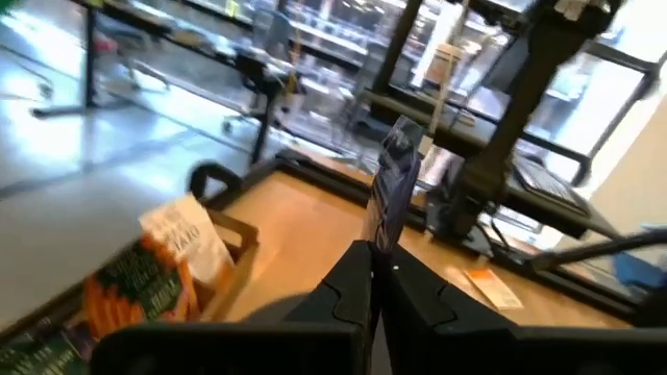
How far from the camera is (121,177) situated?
1826 millimetres

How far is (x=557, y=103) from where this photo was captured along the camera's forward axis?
2983 mm

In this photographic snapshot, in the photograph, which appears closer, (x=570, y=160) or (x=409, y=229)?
(x=409, y=229)

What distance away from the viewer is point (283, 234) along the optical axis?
0.476 metres

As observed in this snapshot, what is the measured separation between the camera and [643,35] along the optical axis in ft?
8.632

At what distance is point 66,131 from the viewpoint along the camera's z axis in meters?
2.033

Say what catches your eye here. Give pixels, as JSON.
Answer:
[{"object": "dark tea packet", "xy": [394, 188]}]

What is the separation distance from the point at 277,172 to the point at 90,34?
2.333 meters

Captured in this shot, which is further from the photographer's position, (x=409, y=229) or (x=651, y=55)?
(x=651, y=55)

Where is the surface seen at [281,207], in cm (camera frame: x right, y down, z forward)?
(-8.7, 2.7, 54.0)

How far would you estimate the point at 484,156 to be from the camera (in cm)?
56.5

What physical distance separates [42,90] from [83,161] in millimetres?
1026

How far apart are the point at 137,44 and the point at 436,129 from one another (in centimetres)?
331.6

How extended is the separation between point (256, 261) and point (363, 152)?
8.656 feet

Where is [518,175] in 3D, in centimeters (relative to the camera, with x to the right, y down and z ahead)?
(53.1, -4.5, 97.9)

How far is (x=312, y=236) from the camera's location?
497 mm

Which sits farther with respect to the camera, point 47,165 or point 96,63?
point 96,63

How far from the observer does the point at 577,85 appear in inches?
113.83
